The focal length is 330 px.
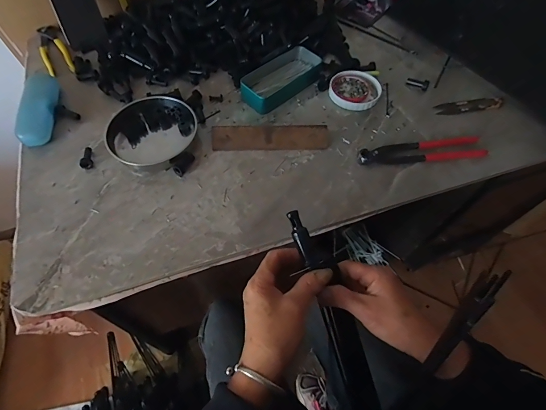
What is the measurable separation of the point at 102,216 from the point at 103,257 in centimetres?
6.5

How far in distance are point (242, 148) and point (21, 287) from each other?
0.356 meters

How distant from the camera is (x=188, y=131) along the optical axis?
1.773ft

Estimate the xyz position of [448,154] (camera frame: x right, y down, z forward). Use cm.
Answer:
(28.1, -8.1, 54.1)

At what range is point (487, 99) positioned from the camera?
60.5 centimetres

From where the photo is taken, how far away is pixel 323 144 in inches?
20.96

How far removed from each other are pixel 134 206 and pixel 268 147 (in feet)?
0.733

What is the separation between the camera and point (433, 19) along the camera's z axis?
2.444 feet

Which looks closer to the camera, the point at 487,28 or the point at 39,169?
the point at 39,169

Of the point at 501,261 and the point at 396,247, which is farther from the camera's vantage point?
the point at 501,261

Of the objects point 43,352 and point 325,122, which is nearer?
point 325,122

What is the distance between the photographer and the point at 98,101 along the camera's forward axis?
22.27 inches

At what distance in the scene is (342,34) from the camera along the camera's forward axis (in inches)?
27.46

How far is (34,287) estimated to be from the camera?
1.302 feet

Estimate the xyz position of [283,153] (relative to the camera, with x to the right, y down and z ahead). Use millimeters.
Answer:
(16, -82, 522)

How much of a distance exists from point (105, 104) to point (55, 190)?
185 millimetres

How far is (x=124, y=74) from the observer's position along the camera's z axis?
1.960 ft

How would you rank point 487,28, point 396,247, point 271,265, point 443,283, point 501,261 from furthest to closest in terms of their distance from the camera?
point 501,261 > point 443,283 > point 396,247 > point 487,28 > point 271,265

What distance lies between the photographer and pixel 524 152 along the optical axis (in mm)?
565

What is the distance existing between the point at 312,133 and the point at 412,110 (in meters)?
0.209

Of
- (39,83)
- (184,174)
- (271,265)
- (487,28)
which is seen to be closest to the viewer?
(271,265)

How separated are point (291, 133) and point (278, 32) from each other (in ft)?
0.772

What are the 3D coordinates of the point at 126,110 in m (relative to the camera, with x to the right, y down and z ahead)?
(-0.250, -0.160, 0.542)
